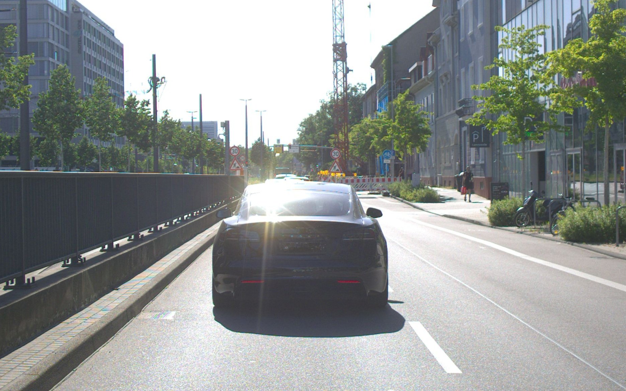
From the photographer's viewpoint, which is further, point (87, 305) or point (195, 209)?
point (195, 209)

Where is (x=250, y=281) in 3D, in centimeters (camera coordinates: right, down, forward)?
(-64, 87, 1171)

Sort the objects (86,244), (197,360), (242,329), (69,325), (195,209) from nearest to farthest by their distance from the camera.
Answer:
1. (197,360)
2. (69,325)
3. (242,329)
4. (86,244)
5. (195,209)

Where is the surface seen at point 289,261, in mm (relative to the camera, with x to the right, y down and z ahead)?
(-242, 674, 11814)

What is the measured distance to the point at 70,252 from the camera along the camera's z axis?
11626 millimetres

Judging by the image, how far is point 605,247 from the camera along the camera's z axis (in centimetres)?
2480

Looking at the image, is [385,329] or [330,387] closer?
[330,387]

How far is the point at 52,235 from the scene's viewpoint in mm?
10848

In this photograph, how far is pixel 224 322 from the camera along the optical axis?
12047 mm

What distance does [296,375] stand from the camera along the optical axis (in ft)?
29.1

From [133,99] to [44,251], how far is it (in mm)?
56908

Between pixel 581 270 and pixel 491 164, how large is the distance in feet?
159

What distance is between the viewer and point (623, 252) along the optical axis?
23654 millimetres

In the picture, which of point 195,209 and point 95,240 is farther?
point 195,209

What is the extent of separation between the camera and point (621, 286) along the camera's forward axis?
16.2 m

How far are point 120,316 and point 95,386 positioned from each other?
2996 millimetres

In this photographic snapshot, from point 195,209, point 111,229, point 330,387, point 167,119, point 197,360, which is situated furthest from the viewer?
point 167,119

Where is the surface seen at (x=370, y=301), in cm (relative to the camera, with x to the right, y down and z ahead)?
(59, 108, 1183)

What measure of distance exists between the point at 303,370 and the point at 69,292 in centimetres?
270

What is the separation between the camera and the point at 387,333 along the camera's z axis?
1128 cm

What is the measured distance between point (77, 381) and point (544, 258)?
14.8 metres

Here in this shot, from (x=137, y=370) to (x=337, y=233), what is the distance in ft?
11.0

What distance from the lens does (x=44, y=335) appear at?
31.3ft
